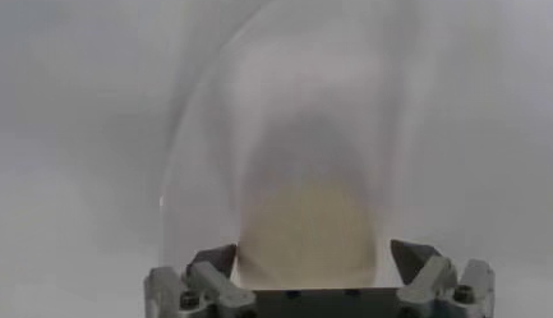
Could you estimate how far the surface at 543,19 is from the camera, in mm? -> 223
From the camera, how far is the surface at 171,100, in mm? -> 256
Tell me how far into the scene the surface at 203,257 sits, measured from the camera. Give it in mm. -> 193
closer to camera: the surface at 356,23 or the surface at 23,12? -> surface at 356,23
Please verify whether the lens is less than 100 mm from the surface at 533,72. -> no
